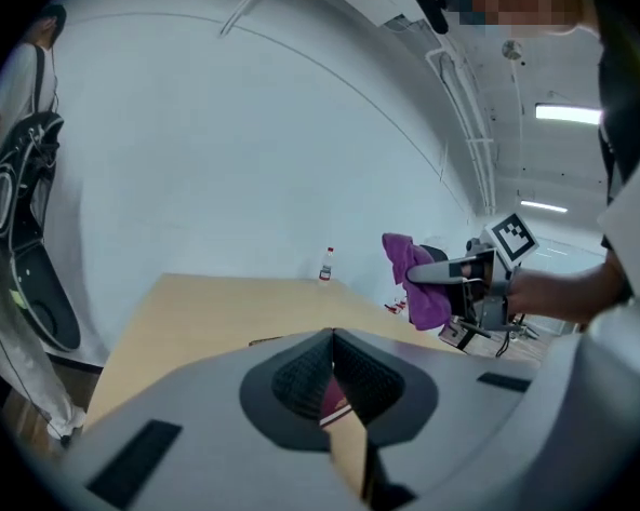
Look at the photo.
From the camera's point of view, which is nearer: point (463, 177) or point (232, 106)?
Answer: Point (232, 106).
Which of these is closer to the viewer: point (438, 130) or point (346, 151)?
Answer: Point (346, 151).
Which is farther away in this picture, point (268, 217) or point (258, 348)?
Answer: Point (268, 217).
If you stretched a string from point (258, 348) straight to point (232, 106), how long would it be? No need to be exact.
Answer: Roughly 993 mm.
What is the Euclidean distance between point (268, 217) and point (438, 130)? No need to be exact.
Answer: Roughly 2356 mm.
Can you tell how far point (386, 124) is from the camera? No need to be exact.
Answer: Roughly 1044 mm.
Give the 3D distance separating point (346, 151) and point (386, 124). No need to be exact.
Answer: Roughly 552 mm.
